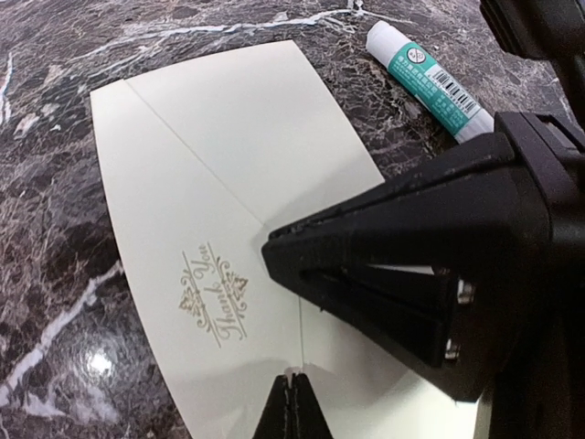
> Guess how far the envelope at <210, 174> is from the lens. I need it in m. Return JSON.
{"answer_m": 0.120}
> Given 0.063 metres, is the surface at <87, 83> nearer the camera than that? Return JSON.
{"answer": false}
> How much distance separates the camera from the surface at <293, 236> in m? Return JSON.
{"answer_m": 0.092}
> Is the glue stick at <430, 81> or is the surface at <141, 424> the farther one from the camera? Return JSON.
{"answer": "glue stick at <430, 81>"}
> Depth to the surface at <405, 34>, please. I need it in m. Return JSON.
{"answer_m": 0.177}
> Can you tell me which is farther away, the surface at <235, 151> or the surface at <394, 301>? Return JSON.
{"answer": "surface at <235, 151>"}
